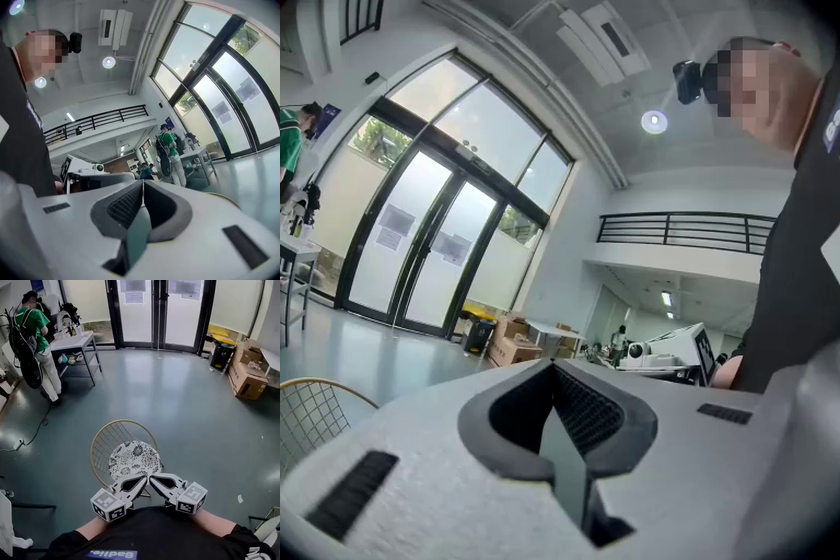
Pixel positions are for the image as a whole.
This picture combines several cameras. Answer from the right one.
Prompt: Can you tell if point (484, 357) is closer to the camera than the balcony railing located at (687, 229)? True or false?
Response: True.

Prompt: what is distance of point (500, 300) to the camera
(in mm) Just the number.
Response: 2642

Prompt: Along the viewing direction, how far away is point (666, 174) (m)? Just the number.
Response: 3.126

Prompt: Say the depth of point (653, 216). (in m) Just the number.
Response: 3.009

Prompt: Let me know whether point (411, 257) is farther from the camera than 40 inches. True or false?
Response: True.

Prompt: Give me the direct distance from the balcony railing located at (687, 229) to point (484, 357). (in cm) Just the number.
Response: 395.1

